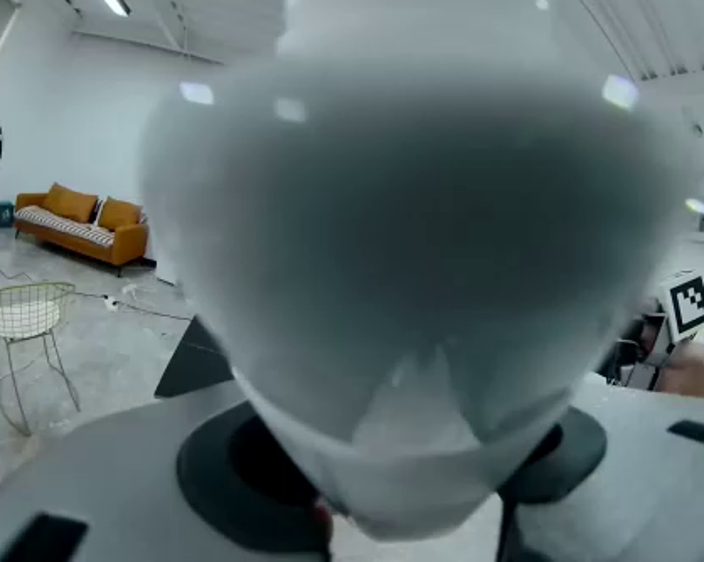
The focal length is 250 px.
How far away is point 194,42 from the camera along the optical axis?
1.951 m

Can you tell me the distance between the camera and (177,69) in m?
2.138

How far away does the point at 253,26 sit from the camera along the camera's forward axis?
5.415 ft

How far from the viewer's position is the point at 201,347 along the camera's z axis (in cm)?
74.8

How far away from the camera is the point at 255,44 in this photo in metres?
1.963

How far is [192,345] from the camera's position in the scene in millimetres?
738

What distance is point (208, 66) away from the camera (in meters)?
2.221

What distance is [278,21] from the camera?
1.535 m

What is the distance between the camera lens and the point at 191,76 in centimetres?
222.0
